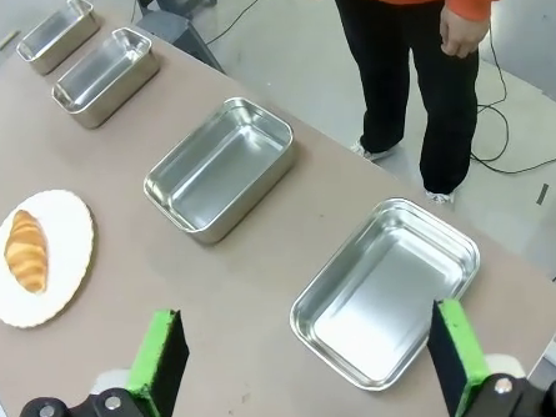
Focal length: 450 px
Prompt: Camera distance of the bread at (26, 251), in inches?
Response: 22.9in

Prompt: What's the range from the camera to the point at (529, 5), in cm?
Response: 180.1cm

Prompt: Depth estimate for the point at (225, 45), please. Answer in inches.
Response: 84.3in

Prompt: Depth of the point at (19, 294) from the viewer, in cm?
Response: 59.2cm

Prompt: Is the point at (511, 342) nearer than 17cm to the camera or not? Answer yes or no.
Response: no

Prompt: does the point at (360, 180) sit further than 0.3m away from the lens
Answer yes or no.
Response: yes

